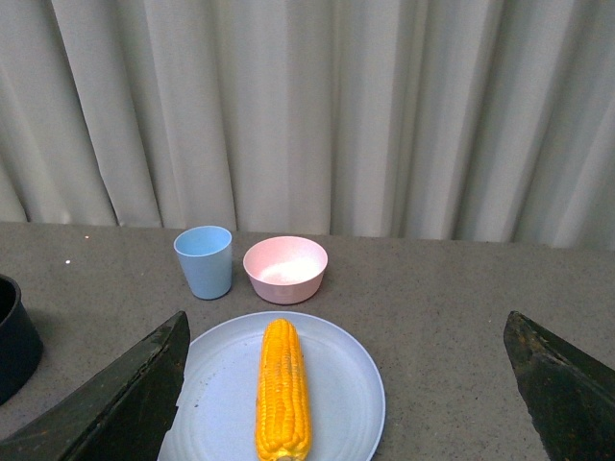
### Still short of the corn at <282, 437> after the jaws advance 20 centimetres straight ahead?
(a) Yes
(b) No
b

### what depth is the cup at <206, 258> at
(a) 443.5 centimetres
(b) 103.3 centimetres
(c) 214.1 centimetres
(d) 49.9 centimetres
d

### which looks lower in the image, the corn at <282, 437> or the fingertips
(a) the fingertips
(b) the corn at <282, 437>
b

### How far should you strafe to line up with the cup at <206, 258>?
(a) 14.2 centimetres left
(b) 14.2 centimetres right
a

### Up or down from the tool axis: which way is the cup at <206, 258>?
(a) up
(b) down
b

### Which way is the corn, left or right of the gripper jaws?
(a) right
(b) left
b

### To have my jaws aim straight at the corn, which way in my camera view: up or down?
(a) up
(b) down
b

